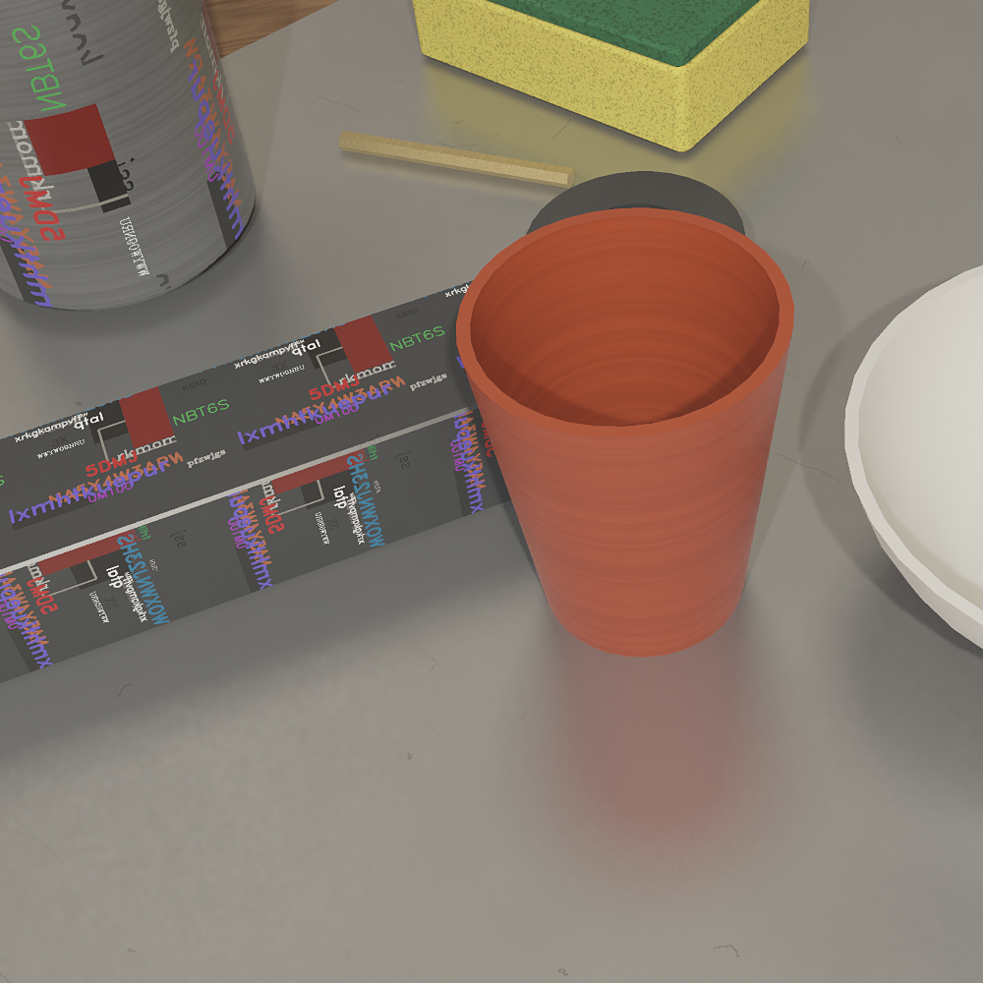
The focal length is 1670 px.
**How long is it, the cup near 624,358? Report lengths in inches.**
4.0 inches

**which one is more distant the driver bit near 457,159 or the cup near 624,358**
the driver bit

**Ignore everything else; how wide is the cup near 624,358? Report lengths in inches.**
2.5 inches

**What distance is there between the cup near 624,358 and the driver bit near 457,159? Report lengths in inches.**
6.2 inches

